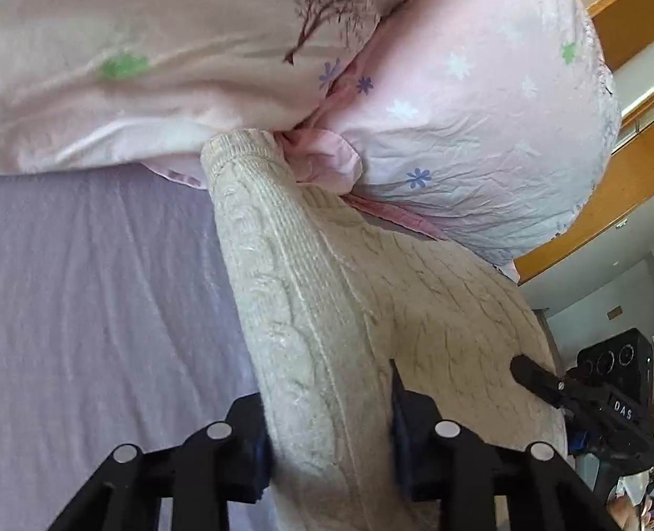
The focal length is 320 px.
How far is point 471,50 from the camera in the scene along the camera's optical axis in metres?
0.184

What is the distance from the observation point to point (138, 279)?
13.9cm

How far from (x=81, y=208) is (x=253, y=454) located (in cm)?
15.1

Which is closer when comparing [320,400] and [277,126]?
[320,400]

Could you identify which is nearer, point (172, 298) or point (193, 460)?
point (193, 460)

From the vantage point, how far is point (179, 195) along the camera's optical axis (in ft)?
0.592

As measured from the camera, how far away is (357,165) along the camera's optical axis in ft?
0.807

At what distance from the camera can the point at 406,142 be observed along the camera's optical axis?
9.17 inches

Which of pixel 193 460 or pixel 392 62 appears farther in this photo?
pixel 392 62

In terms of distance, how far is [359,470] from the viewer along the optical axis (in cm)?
7.9

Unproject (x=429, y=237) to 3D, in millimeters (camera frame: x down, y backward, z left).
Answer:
(-36, -387, -127)

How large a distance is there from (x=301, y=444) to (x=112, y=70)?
0.539ft

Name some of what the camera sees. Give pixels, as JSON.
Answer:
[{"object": "lilac bed sheet", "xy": [48, 316]}, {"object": "folded cream cable-knit sweater", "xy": [336, 316]}, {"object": "wooden headboard", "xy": [650, 158]}]

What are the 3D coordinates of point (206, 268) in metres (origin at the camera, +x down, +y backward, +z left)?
(0.001, -0.167, 0.065)

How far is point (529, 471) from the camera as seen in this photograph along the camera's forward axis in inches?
2.21

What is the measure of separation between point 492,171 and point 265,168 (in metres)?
0.218

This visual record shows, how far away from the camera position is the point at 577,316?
289.6 cm

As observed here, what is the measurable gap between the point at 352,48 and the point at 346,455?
0.725 feet
